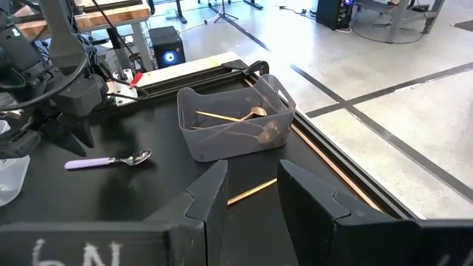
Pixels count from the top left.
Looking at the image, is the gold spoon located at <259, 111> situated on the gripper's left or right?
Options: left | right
right
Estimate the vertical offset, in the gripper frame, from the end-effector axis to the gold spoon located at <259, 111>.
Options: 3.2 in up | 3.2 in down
3.2 in down
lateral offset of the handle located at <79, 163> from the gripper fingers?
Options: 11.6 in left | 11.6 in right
11.6 in left
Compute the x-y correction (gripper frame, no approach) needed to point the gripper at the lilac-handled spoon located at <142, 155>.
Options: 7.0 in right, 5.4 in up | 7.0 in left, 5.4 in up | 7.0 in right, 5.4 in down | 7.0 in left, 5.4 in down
7.0 in left, 5.4 in down
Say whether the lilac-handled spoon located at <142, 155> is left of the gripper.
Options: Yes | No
Yes
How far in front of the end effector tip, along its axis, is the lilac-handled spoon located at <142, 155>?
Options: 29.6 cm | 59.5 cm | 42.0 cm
29.6 cm
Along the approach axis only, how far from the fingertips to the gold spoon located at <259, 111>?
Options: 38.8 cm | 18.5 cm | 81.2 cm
38.8 cm
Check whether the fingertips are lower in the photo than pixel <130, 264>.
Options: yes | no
no
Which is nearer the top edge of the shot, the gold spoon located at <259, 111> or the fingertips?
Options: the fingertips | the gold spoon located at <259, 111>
the gold spoon located at <259, 111>
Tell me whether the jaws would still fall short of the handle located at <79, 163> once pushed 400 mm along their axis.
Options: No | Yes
No
